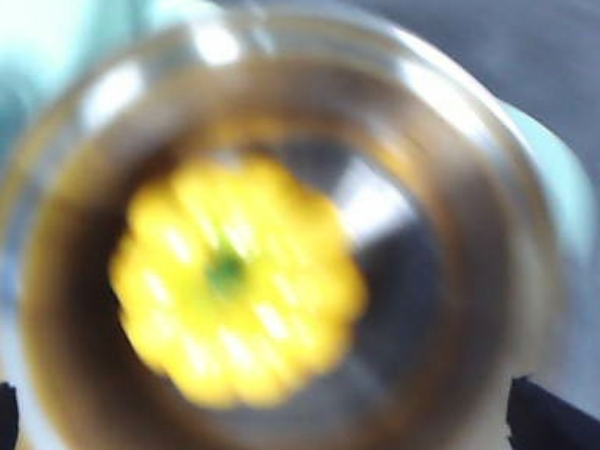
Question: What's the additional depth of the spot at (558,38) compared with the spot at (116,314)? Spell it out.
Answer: Four inches

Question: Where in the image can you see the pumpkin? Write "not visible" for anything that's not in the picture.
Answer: (236,278)

